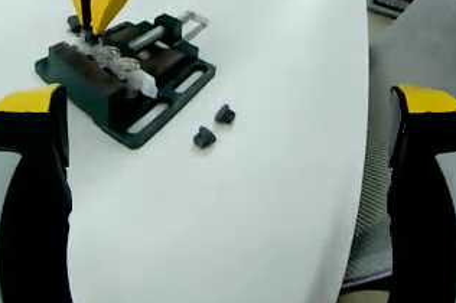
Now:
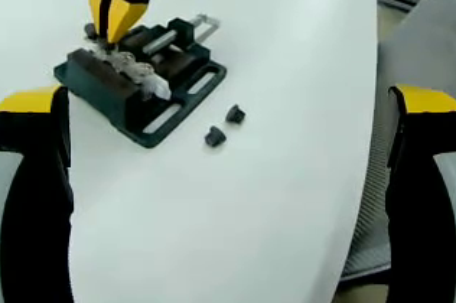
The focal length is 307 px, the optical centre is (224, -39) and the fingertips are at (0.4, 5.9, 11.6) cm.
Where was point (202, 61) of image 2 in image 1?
[190, 59]
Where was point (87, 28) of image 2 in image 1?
[70, 20]
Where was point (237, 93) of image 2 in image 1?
[226, 92]
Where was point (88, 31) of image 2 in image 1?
[71, 23]
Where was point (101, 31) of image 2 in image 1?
[85, 23]
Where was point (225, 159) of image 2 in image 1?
[215, 160]
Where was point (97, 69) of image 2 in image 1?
[81, 65]
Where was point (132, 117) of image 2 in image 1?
[116, 116]
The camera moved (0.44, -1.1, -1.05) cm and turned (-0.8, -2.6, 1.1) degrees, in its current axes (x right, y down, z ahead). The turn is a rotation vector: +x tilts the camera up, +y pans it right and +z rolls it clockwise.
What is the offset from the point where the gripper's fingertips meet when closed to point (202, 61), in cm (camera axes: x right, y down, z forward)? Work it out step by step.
Same point in image 1: (190, 59)
Lens distortion: small
Corrected for the turn = (190, 59) rotated by (0.8, 2.6, -1.1) degrees = (206, 54)
Shift in y = 54 - 61 = -7 px, too small to triangulate
Depth by eye ≈ 33.8 cm
Right of the camera ≈ -2.5 cm
Down from the camera ≈ 11.5 cm
From the fingertips = (right, down, depth) - fingertips = (-2.5, 11.5, 33.8) - (0.4, 5.9, 11.6) = (-2.9, 5.6, 22.2) cm
Would the fingertips close on that exact spot? no
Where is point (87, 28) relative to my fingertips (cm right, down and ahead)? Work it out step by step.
Same point in image 1: (70, 20)
Lens distortion: significant, but it mostly cancels in the depth
Corrected for the turn = (70, 20) rotated by (0.8, 2.6, -1.1) degrees = (89, 17)
Shift in y = 17 - 28 = -11 px
Pixels from centre = 17 - (-39) = 56 px
Depth = (focal length × move down - pixels from centre × move ahead) / shift = (307 × (-1.1) - 56 × (-1.05)) / (-11) = (-337.7 - (-58.8)) / (-11) = -278.9 / (-11) = 25.4 cm
Right of the camera ≈ -12.5 cm
Down from the camera ≈ 6.1 cm
From the fingertips = (right, down, depth) - fingertips = (-12.5, 6.1, 25.4) - (0.4, 5.9, 11.6) = (-12.9, 0.2, 13.8) cm
Would the fingertips close on that exact spot? no
